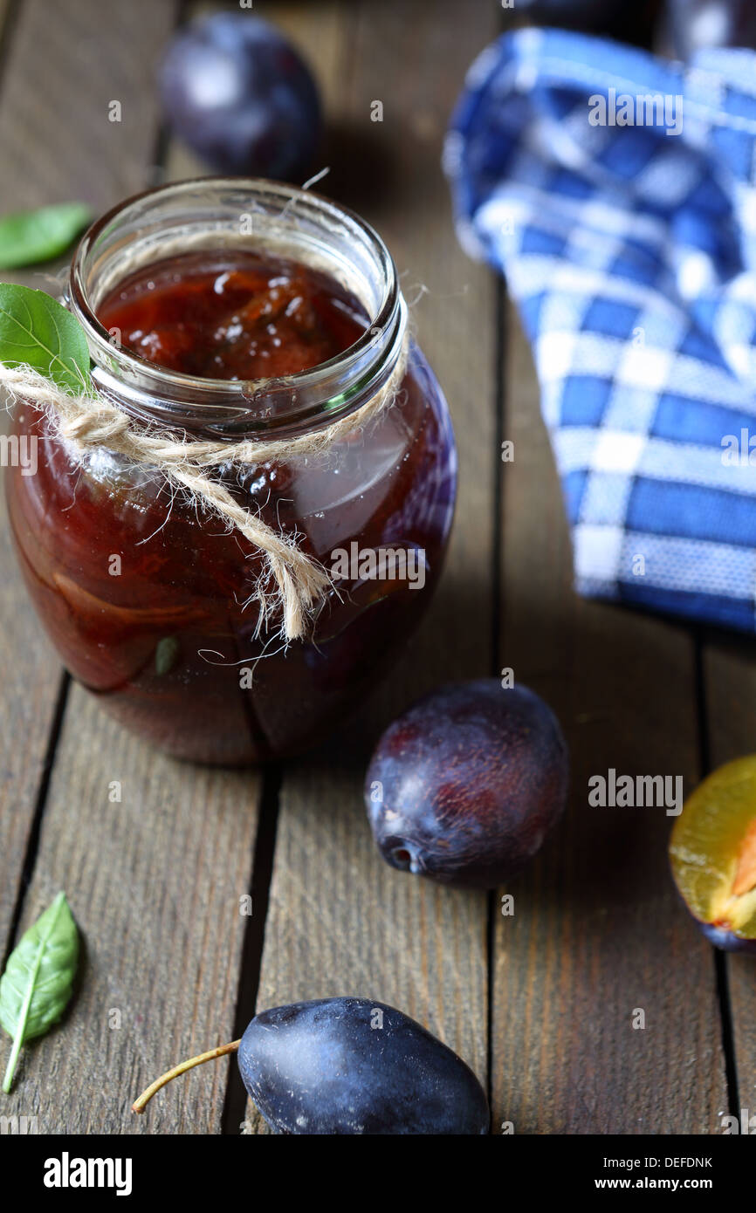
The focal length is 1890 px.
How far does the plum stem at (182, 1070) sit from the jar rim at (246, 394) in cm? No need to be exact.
About 14 centimeters, straight-line.

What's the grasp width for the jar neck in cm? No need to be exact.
About 7 centimeters.

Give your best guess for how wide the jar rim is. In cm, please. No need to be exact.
6 centimeters

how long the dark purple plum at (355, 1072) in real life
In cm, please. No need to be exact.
Around 5 centimeters, longest side.

